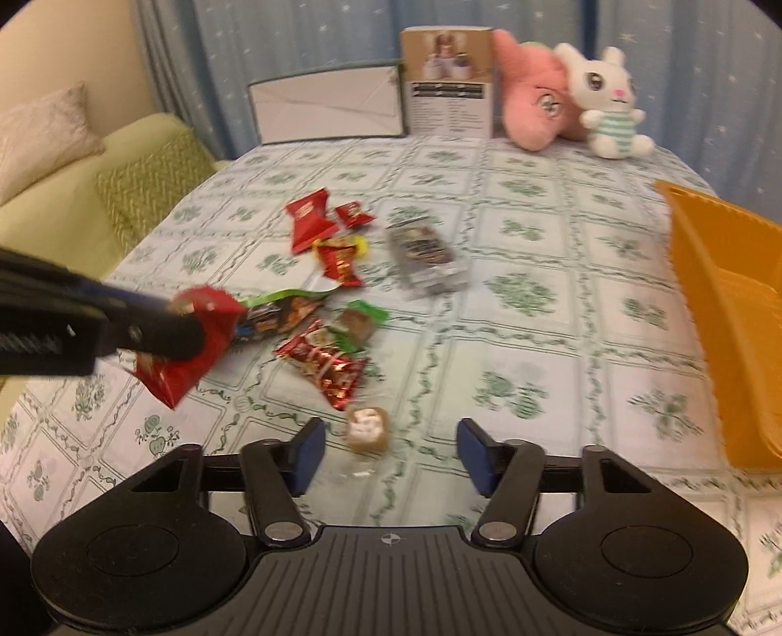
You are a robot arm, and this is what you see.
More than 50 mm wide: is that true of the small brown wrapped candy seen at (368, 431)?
No
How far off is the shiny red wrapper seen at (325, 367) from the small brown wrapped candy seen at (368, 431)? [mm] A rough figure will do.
48
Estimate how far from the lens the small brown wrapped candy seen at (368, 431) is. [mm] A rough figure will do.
176
